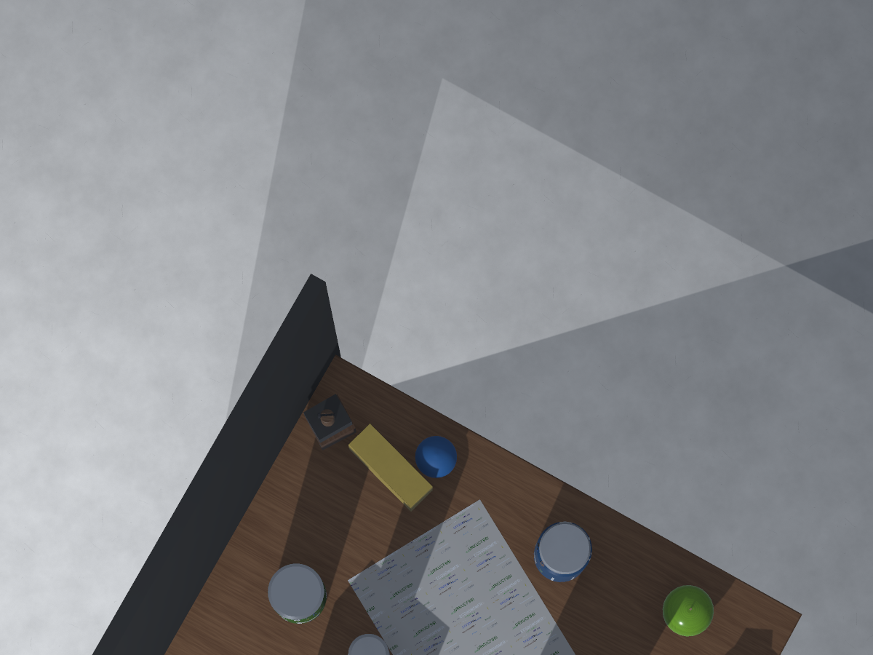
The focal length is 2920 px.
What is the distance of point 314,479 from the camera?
13.014 feet

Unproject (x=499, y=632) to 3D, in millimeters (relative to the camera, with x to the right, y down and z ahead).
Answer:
(85, 412, 3936)

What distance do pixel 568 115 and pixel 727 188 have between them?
0.282 meters

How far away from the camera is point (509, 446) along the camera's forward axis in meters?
4.631

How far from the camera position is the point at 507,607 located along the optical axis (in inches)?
155.18

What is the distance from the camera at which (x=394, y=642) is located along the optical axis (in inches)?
154.87

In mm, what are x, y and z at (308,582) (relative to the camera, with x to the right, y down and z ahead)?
(-169, 335, 3836)

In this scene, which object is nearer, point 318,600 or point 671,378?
point 318,600

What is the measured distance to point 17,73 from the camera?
471.9 centimetres

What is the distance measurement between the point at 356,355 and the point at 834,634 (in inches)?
34.43

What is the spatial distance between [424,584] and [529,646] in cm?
16.4

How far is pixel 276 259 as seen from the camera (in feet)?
15.337

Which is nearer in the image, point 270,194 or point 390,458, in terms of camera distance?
point 390,458

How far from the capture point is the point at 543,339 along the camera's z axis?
183.35 inches

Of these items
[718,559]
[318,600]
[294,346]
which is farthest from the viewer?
[718,559]

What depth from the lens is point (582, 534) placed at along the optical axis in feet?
12.547

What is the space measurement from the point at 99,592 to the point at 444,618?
851mm
